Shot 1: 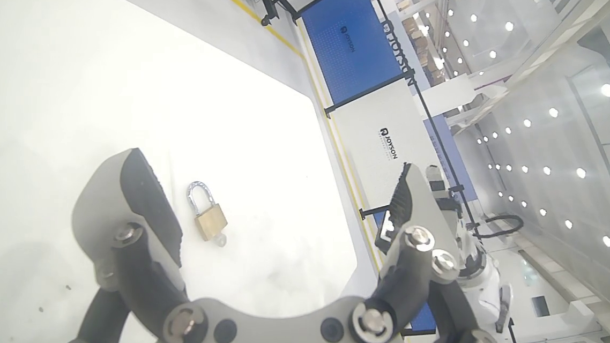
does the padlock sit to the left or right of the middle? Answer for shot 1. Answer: left
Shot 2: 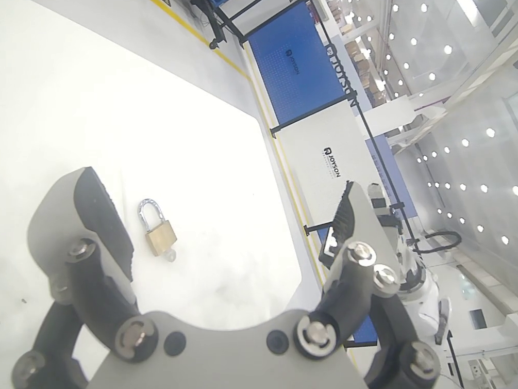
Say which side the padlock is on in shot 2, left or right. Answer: left
